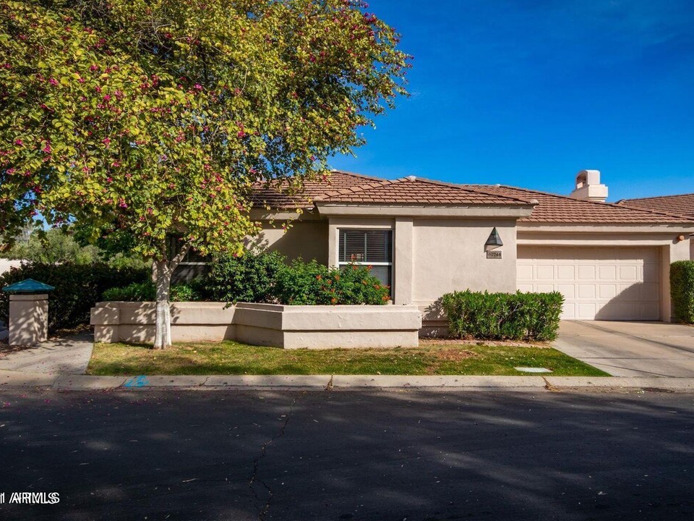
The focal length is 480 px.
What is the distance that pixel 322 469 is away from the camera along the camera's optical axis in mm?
4282

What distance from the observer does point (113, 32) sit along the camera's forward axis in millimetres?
9683

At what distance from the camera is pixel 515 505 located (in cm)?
358

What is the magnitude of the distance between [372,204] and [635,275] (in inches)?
338

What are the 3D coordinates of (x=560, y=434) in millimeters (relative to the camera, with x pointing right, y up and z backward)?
(2307, -1877, -5151)

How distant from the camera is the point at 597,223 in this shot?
13.6 meters

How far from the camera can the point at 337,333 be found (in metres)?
9.93

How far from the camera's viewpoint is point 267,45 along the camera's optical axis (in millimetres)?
10026

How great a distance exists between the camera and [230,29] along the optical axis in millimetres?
8901

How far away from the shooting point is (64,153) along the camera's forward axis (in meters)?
7.01

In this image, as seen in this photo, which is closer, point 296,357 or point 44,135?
point 44,135

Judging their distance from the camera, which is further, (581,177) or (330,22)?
(581,177)

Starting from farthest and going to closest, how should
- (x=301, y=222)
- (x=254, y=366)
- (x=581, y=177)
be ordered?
(x=581, y=177)
(x=301, y=222)
(x=254, y=366)

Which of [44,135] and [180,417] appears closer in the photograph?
[180,417]

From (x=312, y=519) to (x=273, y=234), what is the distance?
985 cm

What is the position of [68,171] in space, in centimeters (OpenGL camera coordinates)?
(-404, 129, -715)

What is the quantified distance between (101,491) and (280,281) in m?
7.05

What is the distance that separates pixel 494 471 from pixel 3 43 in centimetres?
897

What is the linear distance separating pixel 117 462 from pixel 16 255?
35.6 m

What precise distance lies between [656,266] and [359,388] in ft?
37.4

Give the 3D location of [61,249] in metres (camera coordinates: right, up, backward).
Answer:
(-16.76, 0.66, -29.02)

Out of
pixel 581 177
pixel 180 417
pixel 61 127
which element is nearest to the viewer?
pixel 180 417

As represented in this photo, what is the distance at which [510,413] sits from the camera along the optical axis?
5969 millimetres
